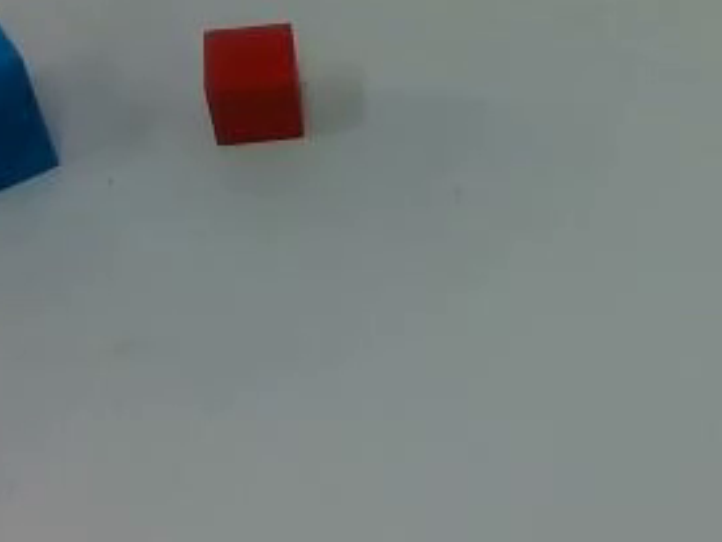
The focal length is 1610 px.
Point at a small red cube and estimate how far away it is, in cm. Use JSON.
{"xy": [249, 59], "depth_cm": 53.7}
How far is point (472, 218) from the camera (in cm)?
53.0
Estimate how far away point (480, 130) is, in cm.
55.6
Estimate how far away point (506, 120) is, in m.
0.56
